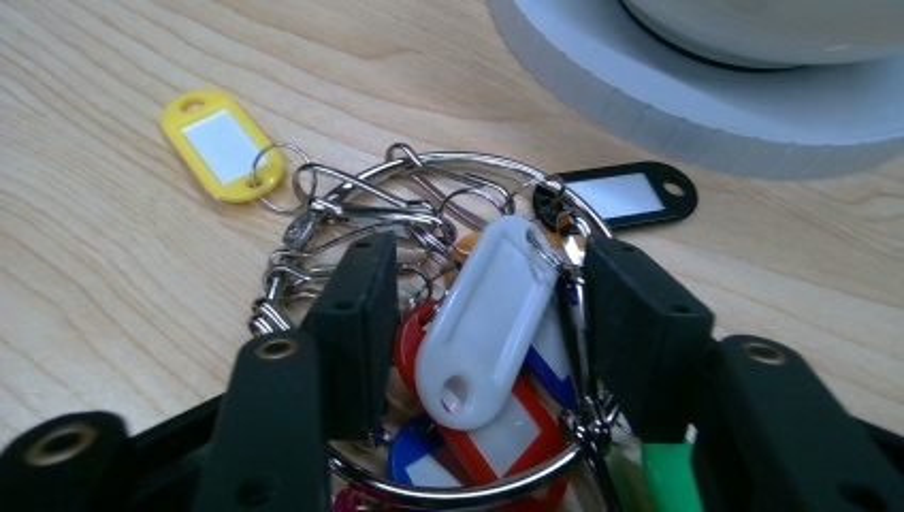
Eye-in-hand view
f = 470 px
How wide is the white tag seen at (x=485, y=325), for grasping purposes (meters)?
The true width of the white tag seen at (x=485, y=325) is 0.019 metres.

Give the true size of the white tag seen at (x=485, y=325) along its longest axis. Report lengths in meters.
Tip to tip, the white tag seen at (x=485, y=325) measures about 0.043 metres.

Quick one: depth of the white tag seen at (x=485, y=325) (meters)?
The picture puts the white tag seen at (x=485, y=325) at a depth of 0.092 metres.

